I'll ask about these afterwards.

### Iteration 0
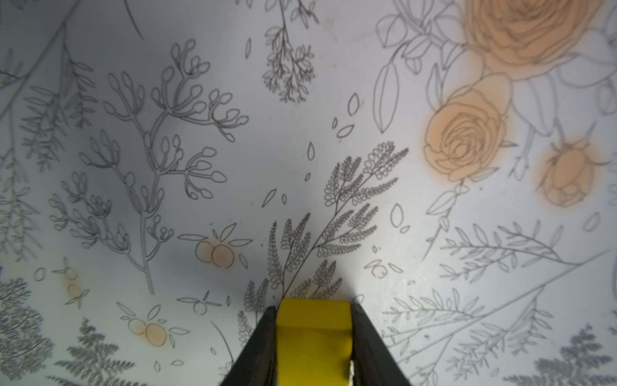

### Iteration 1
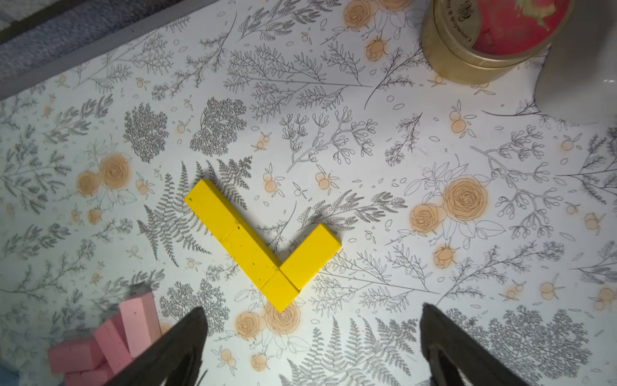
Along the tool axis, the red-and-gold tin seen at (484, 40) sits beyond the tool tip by 14.2 cm.
